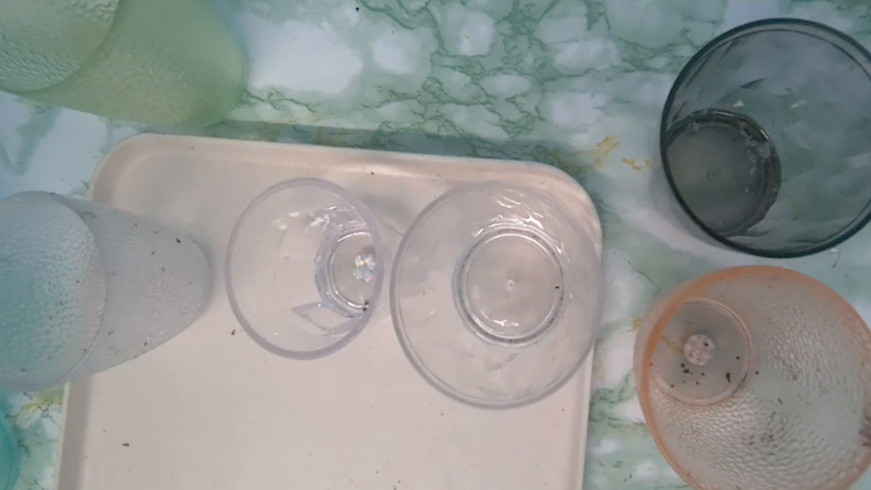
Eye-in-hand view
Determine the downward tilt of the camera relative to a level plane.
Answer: Roughly 78°.
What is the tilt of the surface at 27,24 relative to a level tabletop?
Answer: Roughly 1°.
